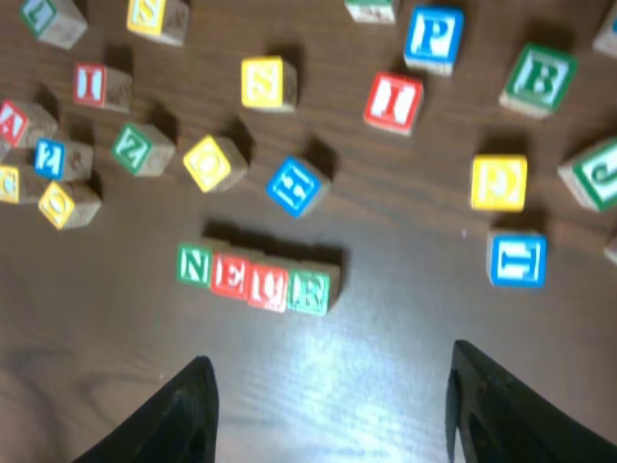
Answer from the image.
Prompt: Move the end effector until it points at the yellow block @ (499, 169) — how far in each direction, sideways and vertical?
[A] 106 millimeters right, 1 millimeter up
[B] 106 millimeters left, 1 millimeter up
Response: A

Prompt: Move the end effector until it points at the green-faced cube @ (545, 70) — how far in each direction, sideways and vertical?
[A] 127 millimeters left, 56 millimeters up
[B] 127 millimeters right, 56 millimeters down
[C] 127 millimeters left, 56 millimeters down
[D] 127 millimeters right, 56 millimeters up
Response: D

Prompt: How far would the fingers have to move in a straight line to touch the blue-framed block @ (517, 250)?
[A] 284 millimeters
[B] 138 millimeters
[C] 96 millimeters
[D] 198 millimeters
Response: D

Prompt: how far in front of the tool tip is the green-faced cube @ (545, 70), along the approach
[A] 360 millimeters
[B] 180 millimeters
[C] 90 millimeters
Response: B

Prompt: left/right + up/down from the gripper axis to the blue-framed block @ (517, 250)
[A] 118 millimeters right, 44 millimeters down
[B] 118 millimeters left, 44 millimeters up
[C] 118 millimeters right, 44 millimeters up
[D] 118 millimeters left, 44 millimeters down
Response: A

